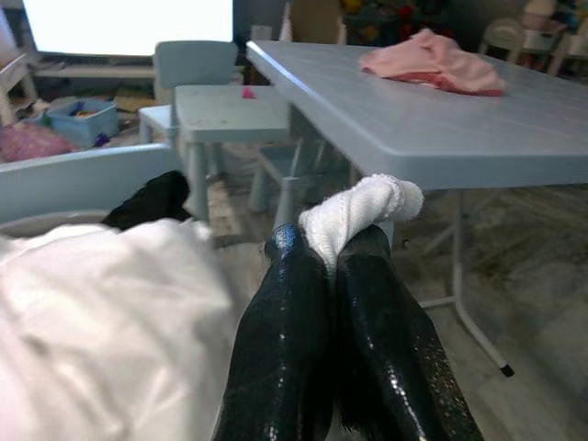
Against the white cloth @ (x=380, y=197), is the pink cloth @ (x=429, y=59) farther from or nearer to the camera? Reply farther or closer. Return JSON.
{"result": "farther"}
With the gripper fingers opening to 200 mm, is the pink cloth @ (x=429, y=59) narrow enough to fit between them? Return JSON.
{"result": true}
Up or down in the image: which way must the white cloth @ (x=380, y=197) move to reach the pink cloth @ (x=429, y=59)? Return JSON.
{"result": "up"}
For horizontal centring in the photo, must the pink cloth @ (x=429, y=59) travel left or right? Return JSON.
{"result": "left"}
